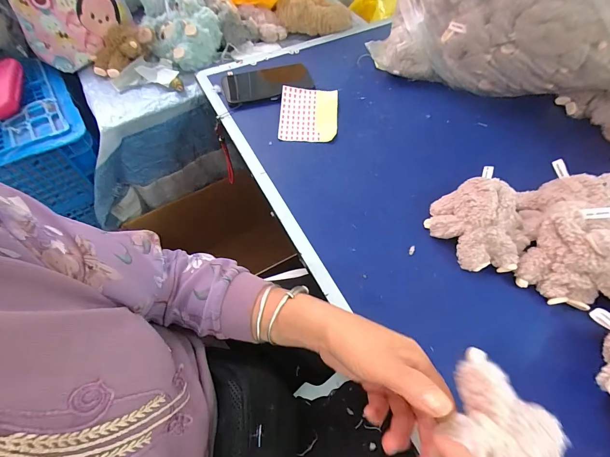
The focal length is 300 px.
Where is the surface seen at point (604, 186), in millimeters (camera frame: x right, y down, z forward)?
(382, -54, 385)

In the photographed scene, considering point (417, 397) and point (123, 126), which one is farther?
point (123, 126)

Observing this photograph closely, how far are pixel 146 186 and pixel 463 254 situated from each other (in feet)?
2.11

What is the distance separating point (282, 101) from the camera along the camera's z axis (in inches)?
21.71

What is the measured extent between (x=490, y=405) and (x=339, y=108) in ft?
1.66

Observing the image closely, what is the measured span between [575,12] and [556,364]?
18.19 inches

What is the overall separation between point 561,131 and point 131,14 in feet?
3.00

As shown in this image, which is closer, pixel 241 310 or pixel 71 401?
pixel 71 401

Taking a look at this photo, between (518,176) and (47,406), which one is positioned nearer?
(47,406)

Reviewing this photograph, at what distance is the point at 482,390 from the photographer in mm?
226

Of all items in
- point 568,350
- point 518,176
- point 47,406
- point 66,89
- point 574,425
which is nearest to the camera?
point 47,406

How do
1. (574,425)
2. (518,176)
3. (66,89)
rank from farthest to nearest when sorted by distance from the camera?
(66,89) > (518,176) > (574,425)

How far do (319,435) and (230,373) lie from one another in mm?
158

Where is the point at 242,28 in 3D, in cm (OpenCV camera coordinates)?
(-13.3, -42.6, 64.3)

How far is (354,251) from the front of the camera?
409 mm

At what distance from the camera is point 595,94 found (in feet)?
1.74

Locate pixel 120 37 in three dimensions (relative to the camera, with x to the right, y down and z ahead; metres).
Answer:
(-0.353, -0.365, 0.576)

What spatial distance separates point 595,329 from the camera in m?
0.35

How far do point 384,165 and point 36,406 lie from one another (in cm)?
46.7

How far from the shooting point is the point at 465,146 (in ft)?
1.69

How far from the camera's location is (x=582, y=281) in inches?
13.88

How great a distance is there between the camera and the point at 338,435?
391 mm

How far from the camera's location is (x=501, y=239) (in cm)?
37.1
